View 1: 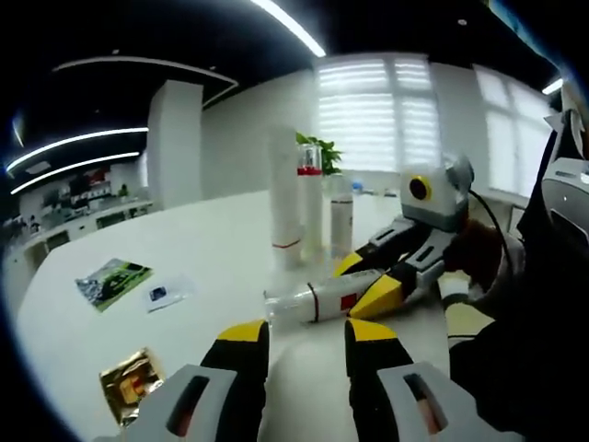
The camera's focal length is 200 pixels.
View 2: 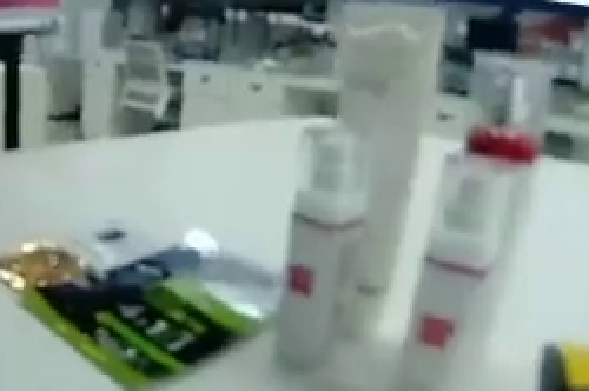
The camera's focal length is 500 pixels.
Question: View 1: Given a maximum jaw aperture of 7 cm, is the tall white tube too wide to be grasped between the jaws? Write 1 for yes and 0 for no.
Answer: 0

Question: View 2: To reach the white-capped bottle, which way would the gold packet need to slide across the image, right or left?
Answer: right

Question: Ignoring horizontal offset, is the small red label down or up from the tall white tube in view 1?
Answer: down

